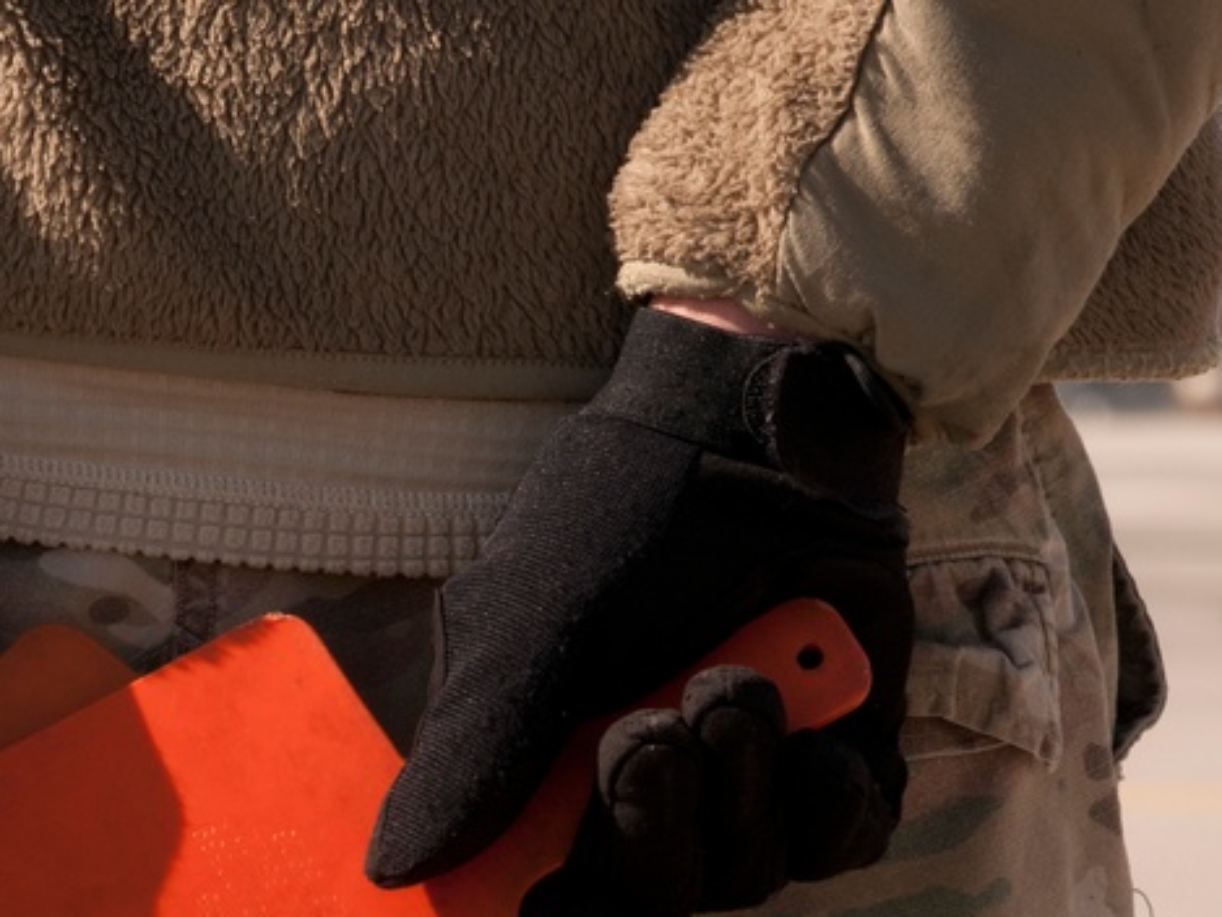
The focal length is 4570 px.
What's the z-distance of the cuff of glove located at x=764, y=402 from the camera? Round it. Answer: 114 centimetres.
